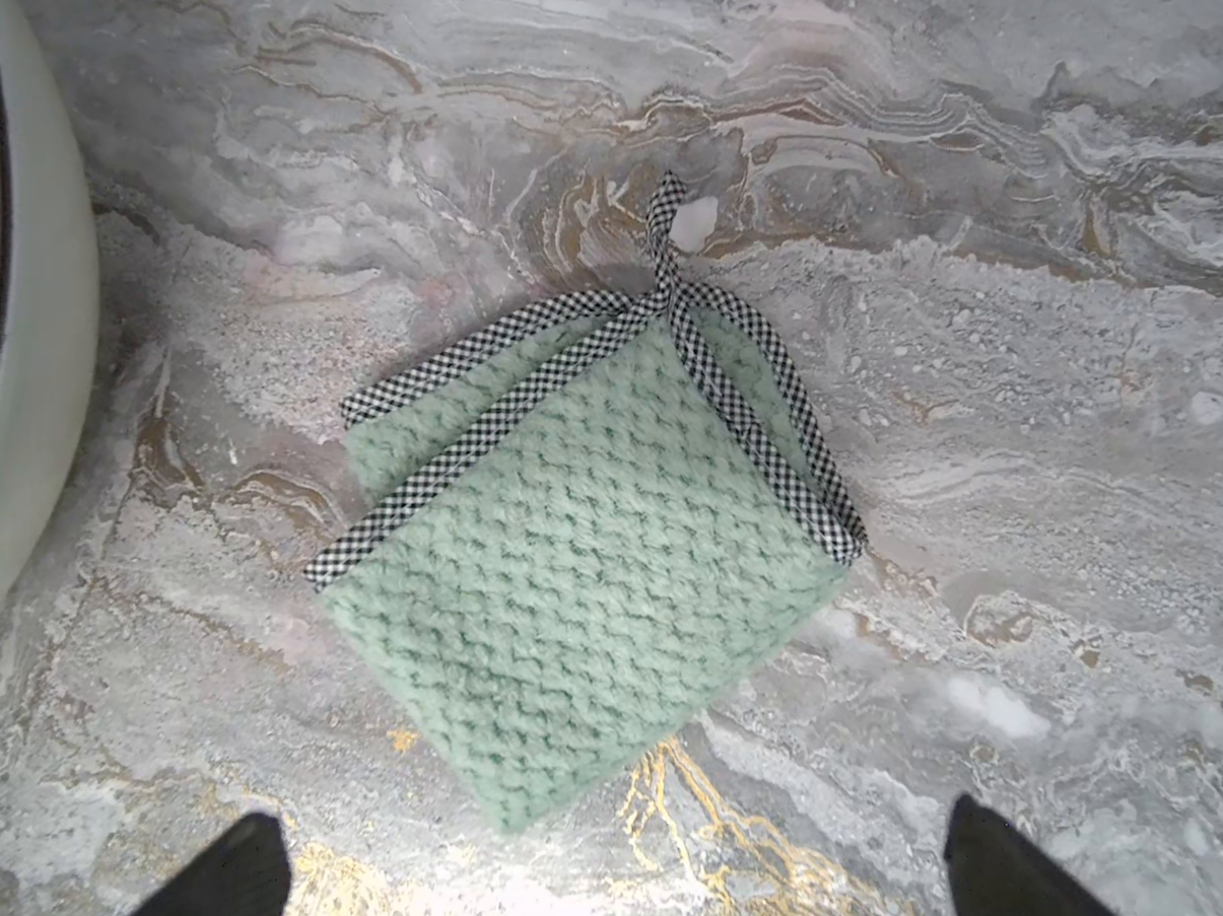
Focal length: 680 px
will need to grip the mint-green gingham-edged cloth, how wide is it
approx. 0.155 m
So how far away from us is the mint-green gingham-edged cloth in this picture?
approx. 0.211 m
